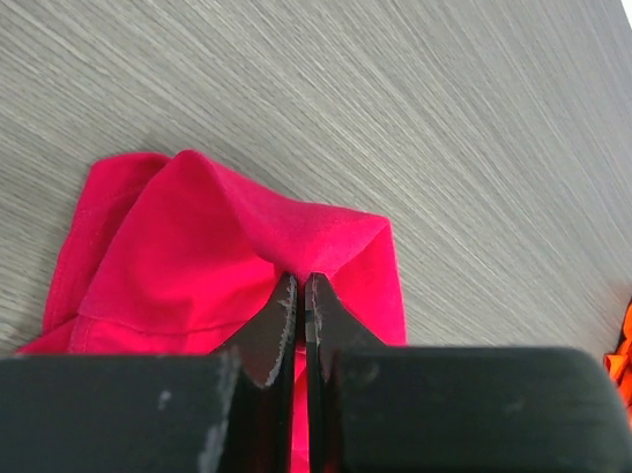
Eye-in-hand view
real distance point (129, 324) to point (233, 100): 11.9 cm
point (129, 324) depth (from camera): 19.9 cm
point (355, 45) depth: 27.3 cm
point (481, 90) depth (from camera): 35.4 cm
Euclidean distance point (355, 45) to point (326, 299): 20.5 cm
real distance point (481, 90) to point (586, 220): 23.6 cm
